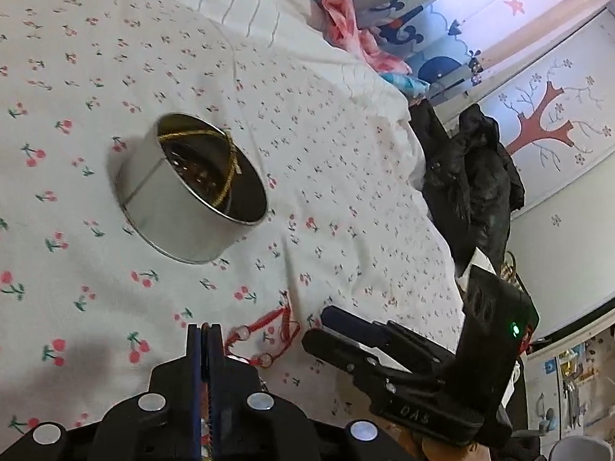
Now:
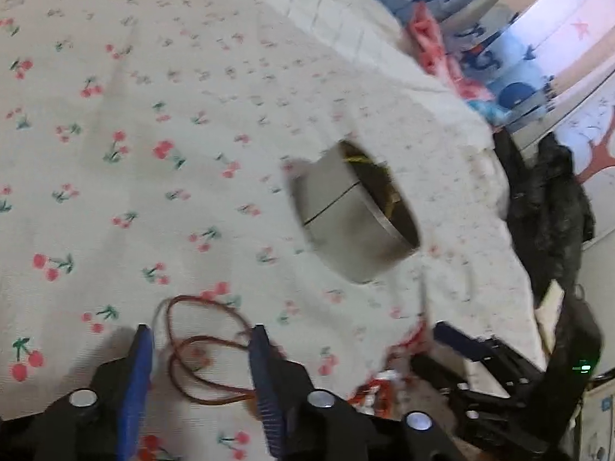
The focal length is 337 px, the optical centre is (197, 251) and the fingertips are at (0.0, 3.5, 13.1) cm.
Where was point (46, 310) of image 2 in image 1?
out of view
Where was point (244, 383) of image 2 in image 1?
[30, 370]
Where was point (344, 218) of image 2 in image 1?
[161, 195]
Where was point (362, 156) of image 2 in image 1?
[204, 128]
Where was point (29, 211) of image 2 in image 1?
out of view
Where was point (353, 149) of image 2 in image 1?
[190, 121]
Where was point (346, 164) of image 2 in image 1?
[162, 138]
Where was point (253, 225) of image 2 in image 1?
[51, 211]
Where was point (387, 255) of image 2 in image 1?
[216, 231]
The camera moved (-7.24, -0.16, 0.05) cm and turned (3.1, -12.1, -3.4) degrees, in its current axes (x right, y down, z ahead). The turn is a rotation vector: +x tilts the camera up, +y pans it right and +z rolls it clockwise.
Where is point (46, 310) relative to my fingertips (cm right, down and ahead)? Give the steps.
In image 1: out of view, so can't triangulate
Depth by eye: about 12.3 cm
Right of the camera: about -6.0 cm
Down from the camera: about 2.4 cm
Offset = (right, down, depth) - fingertips = (-6.0, 2.4, 12.3) - (0.0, 3.5, 13.1) = (-6.0, -1.1, -0.8) cm
Between the fingers? no
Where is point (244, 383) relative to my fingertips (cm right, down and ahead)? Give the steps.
In image 1: (30, 370)
Lens distortion: too large to triangulate
Depth by eye: about 14.7 cm
Right of the camera: about 2.2 cm
Down from the camera: about 6.2 cm
Offset = (right, down, depth) - fingertips = (2.2, 6.2, 14.7) - (0.0, 3.5, 13.1) = (2.2, 2.7, 1.6) cm
Between the fingers? no
